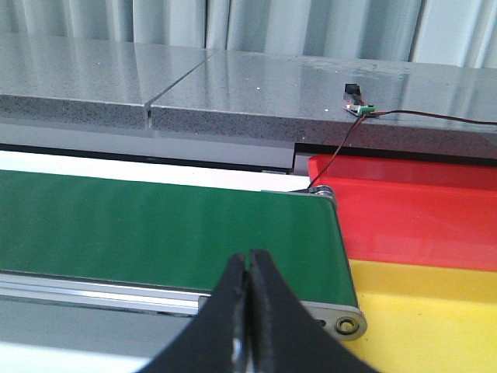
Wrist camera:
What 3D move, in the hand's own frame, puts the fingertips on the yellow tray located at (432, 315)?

16.3cm to the right, 16.6cm down and 18.4cm forward.

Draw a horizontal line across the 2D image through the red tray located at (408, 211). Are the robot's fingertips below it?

Yes.

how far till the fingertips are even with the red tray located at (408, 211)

36.8cm.

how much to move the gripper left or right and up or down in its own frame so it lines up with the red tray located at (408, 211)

21.0cm to the right and 15.1cm down.

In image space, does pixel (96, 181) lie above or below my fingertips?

Above.

